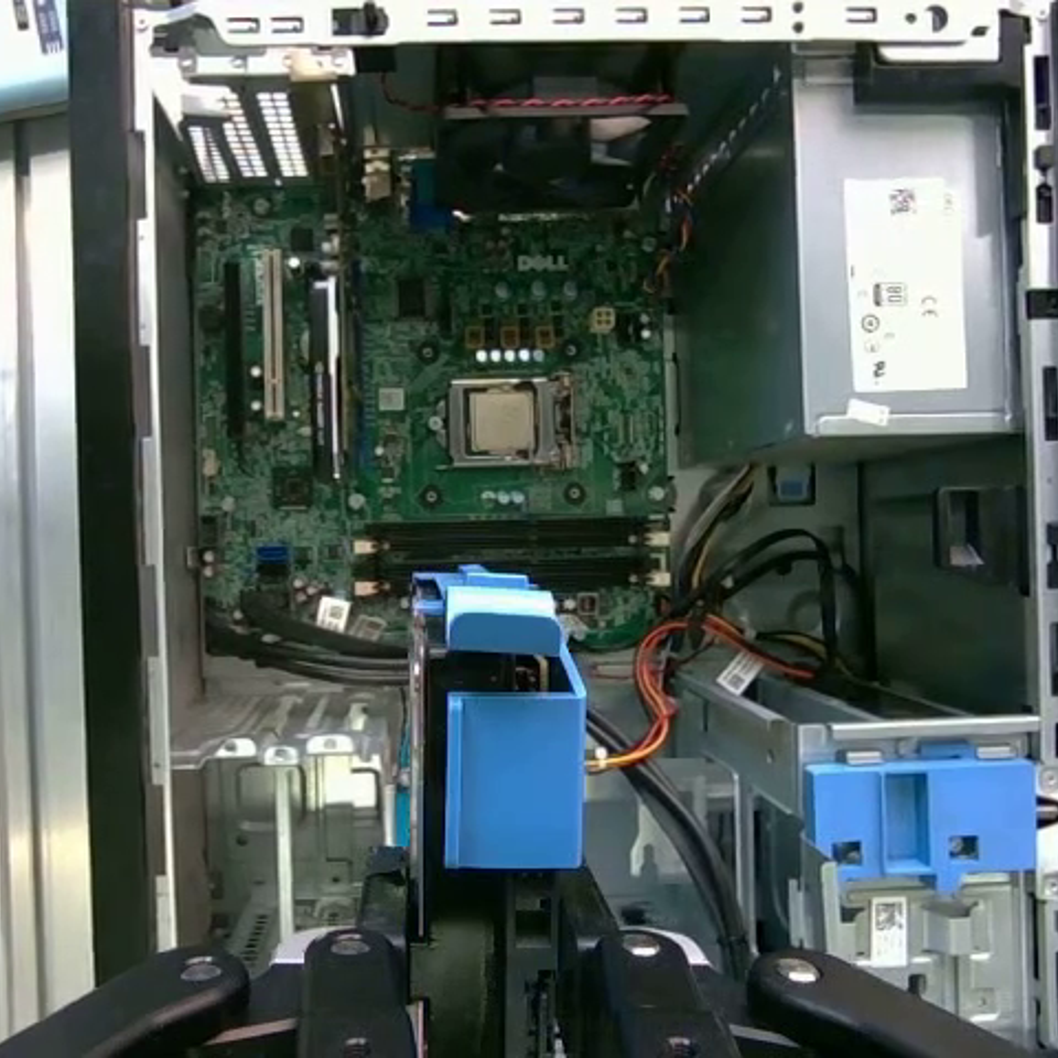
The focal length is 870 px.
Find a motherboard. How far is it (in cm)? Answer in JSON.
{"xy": [430, 384], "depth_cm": 45.3}
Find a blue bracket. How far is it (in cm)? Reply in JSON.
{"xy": [940, 821], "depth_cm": 30.4}
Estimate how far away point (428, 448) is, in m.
0.45
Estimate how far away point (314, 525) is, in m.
0.45
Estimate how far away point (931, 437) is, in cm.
32.6
